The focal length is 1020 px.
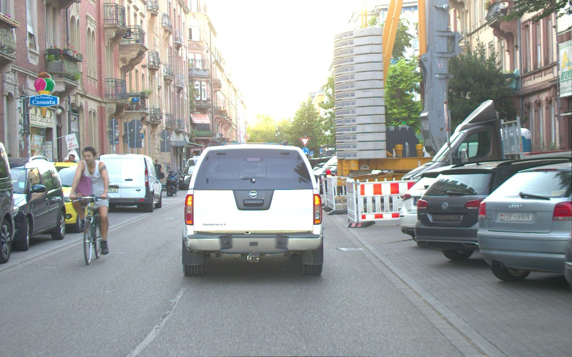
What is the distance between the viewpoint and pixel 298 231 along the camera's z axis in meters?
12.5

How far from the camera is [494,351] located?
26.5 feet

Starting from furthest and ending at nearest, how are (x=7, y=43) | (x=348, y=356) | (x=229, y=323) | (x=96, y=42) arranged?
(x=96, y=42), (x=7, y=43), (x=229, y=323), (x=348, y=356)

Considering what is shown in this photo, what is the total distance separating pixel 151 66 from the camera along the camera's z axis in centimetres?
6242

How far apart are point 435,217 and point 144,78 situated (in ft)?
151

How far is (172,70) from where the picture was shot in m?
72.1

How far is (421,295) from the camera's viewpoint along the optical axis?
458 inches

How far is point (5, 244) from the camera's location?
15002 millimetres

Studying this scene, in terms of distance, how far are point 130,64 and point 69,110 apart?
51.5 ft

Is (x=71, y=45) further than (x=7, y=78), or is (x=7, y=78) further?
(x=71, y=45)

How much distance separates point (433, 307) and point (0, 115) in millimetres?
20889

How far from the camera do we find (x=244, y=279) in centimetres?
1319

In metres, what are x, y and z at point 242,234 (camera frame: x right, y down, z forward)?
(-0.51, 0.73, 12.52)

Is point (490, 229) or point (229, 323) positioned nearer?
point (229, 323)

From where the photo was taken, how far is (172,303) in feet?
36.1

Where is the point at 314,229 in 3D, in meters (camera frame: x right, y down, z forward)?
(0.37, 0.66, 12.53)

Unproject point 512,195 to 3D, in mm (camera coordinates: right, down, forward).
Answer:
(2636, 241, 11774)

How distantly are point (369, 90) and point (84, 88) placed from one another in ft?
39.7

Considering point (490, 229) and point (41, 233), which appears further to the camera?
point (41, 233)

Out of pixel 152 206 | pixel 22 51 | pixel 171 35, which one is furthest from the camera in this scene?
pixel 171 35

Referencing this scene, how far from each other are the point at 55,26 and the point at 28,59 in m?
4.68

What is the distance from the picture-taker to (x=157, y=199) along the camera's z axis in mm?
31271

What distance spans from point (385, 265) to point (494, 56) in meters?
35.5
